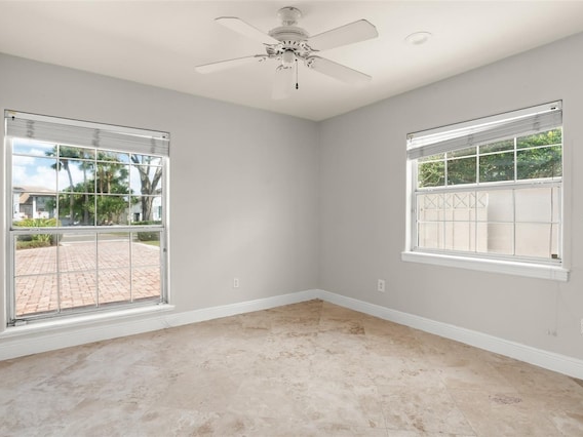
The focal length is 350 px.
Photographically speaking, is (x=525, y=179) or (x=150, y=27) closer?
(x=150, y=27)

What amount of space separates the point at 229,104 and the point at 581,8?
3.15 m

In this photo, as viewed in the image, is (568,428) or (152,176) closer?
(568,428)

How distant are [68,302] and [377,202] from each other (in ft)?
10.7

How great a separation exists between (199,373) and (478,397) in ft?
6.22

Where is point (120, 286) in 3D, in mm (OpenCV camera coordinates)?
(-1702, 680, 3490)

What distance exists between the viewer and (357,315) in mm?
4031

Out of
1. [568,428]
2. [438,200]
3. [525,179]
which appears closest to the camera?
[568,428]

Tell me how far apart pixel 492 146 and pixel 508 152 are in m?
0.16

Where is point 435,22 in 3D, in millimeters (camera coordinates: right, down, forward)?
(953, -1299, 2316)

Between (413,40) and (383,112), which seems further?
(383,112)

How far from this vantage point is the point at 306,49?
2285mm

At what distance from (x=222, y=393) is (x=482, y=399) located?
1659mm

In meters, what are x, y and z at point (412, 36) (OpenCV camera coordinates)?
(0.86, -1.30, 2.49)

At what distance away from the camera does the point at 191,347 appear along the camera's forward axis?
3086 mm

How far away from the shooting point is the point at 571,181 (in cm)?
253

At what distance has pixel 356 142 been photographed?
4258 millimetres

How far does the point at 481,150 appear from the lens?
10.4 feet

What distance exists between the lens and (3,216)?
284cm

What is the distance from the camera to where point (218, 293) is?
3980 mm

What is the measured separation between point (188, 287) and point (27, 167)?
1821 mm

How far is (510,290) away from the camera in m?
2.87

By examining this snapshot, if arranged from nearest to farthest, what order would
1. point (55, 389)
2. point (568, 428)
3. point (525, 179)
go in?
point (568, 428)
point (55, 389)
point (525, 179)
